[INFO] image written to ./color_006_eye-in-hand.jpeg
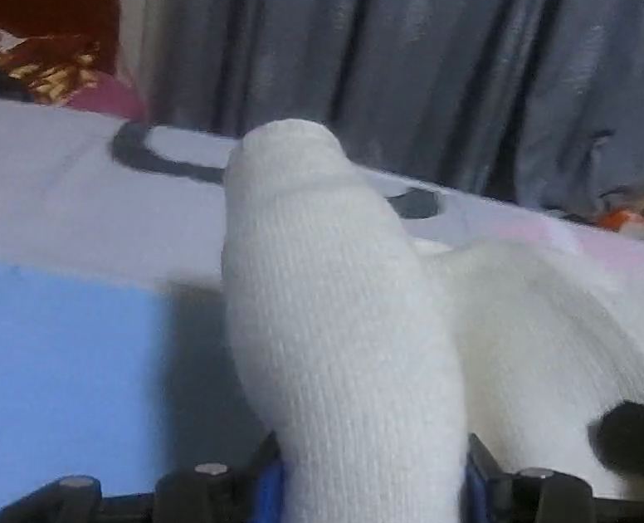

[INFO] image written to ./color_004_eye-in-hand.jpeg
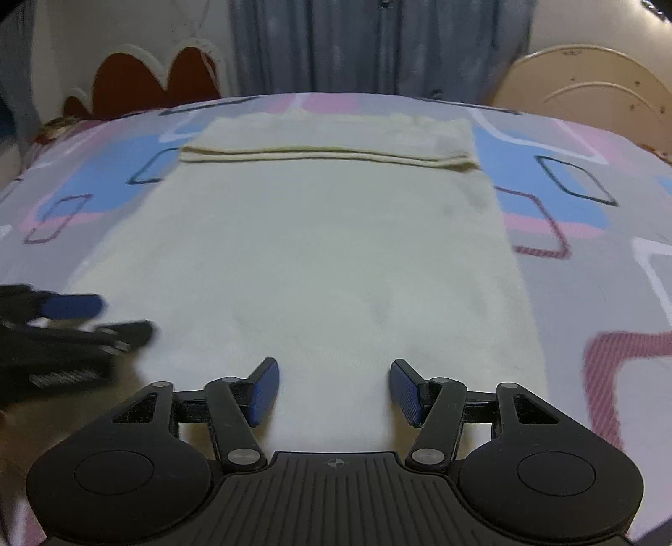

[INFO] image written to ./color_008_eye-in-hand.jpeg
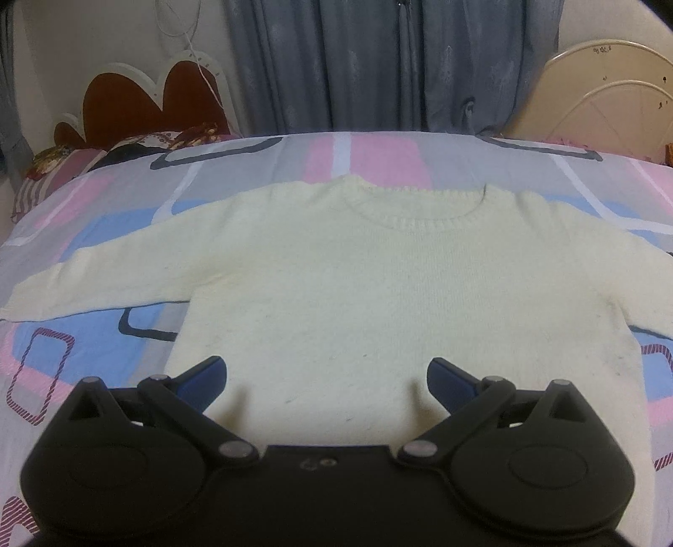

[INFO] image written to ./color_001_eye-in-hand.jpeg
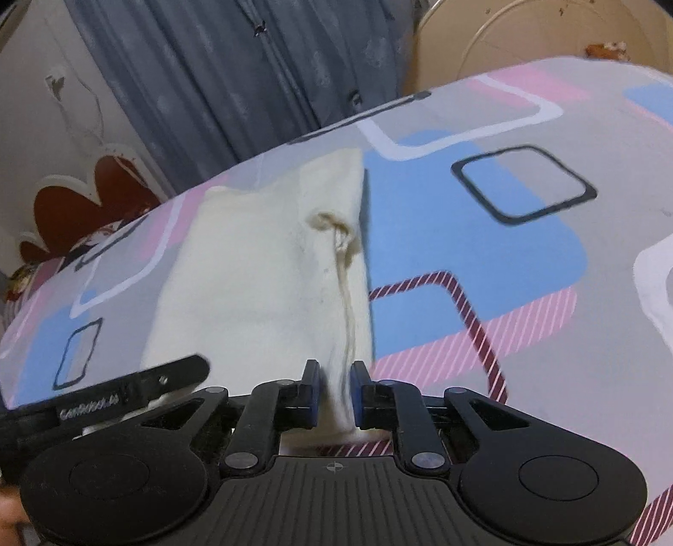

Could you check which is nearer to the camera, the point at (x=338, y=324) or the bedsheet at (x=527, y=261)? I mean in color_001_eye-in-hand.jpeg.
The point at (x=338, y=324) and the bedsheet at (x=527, y=261) differ in depth, and the closer of them is the point at (x=338, y=324).
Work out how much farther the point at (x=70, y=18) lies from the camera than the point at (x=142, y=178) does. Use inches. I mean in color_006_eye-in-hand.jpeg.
The depth offset of the point at (x=70, y=18) relative to the point at (x=142, y=178) is 31.2 inches.
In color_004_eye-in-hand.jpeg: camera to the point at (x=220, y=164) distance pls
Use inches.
The point at (x=220, y=164) sits 13.4 inches from the camera.
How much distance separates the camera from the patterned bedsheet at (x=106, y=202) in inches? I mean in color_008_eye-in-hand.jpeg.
The patterned bedsheet at (x=106, y=202) appears at a camera distance of 16.7 inches.
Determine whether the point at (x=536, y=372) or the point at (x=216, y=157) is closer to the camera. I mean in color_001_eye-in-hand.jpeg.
Out of the point at (x=536, y=372) and the point at (x=216, y=157), closest to the camera is the point at (x=536, y=372).
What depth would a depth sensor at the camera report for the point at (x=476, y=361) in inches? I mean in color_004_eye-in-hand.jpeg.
In camera coordinates, the point at (x=476, y=361) has a depth of 6.2 inches.
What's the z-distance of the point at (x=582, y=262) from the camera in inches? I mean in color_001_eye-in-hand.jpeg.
The estimated depth of the point at (x=582, y=262) from the camera is 6.4 inches.
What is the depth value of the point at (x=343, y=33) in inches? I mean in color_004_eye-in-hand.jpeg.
In camera coordinates, the point at (x=343, y=33) has a depth of 40.6 inches.
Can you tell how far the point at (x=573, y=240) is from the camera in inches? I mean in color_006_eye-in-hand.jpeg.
The image puts the point at (x=573, y=240) at a depth of 18.2 inches.
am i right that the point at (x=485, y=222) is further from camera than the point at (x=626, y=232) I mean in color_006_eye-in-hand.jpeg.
No
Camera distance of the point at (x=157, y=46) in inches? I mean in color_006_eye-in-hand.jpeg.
The range from the camera to the point at (x=157, y=46) is 49.2 inches.
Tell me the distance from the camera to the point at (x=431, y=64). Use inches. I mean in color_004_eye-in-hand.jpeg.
The point at (x=431, y=64) appears at a camera distance of 41.0 inches.
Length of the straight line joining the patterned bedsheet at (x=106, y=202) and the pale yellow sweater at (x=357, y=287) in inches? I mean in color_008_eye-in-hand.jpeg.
Measured point to point, the patterned bedsheet at (x=106, y=202) and the pale yellow sweater at (x=357, y=287) are 18.3 inches apart.
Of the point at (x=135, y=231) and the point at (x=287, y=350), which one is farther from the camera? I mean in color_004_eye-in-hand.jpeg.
Seen from the camera, of the point at (x=287, y=350) and the point at (x=135, y=231) the further one is the point at (x=135, y=231).
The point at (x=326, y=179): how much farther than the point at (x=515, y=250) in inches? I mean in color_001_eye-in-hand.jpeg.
The additional distance from the camera to the point at (x=326, y=179), beyond the point at (x=515, y=250), is 1.8 inches.
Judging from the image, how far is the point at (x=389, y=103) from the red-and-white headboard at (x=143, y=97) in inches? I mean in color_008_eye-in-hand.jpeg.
The straight-line distance between the point at (x=389, y=103) and the red-and-white headboard at (x=143, y=97) is 46.7 inches.
